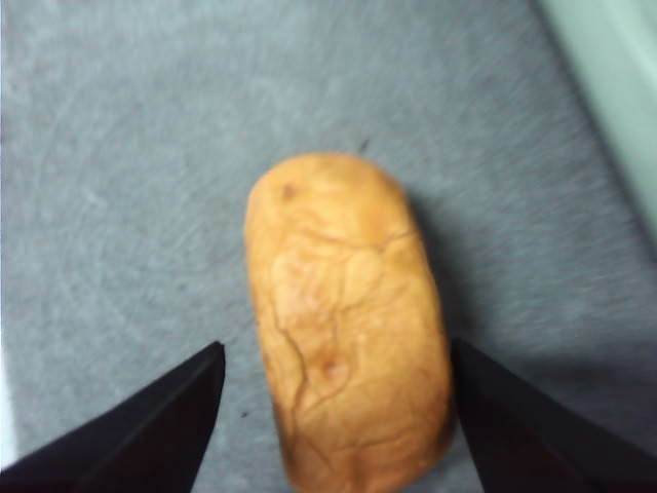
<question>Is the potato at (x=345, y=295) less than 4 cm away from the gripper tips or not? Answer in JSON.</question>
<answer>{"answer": true}</answer>
